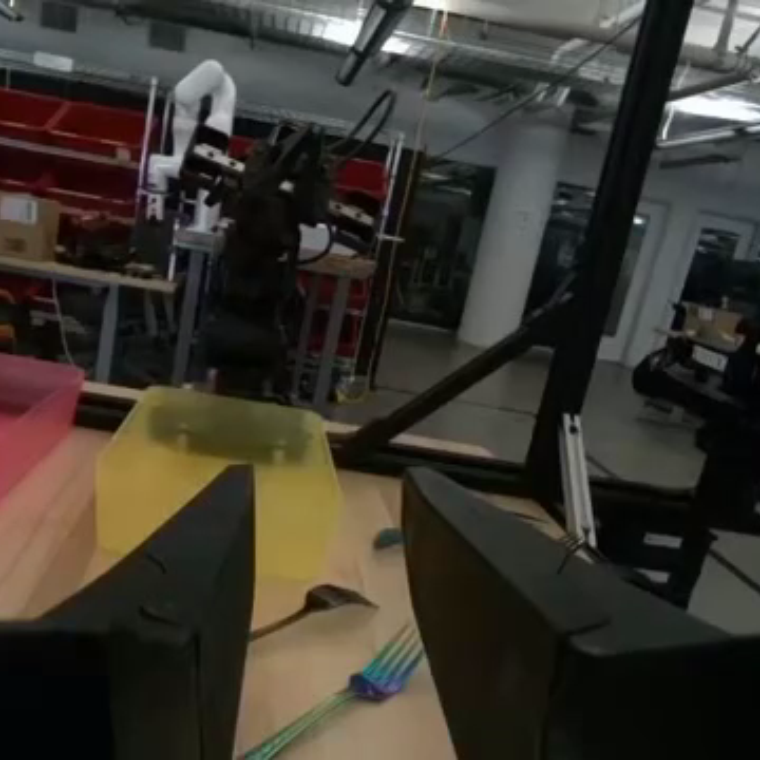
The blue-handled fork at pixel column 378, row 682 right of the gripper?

Yes.

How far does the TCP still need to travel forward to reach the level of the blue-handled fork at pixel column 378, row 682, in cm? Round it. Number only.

23

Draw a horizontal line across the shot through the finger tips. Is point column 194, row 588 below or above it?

Below.

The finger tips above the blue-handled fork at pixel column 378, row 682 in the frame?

Yes.

